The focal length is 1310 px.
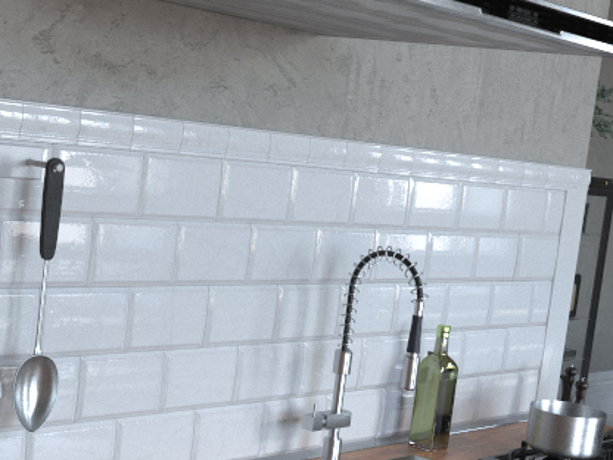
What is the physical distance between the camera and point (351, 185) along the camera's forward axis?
2727mm

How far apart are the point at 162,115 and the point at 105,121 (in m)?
0.17

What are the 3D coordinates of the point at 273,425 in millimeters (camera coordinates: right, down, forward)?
(-67, 398, 2653)

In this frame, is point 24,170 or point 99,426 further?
point 99,426

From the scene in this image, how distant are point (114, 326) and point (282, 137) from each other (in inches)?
20.3

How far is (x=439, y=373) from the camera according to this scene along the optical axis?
9.38ft

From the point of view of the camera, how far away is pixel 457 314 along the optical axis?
3.08 metres

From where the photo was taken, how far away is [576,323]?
631 cm

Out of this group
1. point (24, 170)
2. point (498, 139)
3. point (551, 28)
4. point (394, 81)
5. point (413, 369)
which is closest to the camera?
point (551, 28)

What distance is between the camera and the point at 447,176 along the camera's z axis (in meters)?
2.97

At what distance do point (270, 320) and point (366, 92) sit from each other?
0.54m

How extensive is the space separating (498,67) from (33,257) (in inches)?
55.0

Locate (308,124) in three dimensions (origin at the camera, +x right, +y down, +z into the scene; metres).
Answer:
(0.01, -0.21, 2.67)

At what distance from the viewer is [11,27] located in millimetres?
2128

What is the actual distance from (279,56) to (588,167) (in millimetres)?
5079

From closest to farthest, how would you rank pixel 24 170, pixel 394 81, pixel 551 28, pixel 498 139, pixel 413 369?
pixel 551 28, pixel 24 170, pixel 413 369, pixel 394 81, pixel 498 139

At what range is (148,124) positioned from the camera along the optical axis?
2.30m

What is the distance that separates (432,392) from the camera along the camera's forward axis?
9.42 feet

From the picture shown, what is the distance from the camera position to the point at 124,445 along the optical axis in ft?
7.76

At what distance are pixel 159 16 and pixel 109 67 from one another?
14 cm

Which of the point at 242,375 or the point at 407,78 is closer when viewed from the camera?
the point at 242,375

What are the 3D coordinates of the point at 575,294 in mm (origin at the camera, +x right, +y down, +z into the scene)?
(1305, 310, 6256)
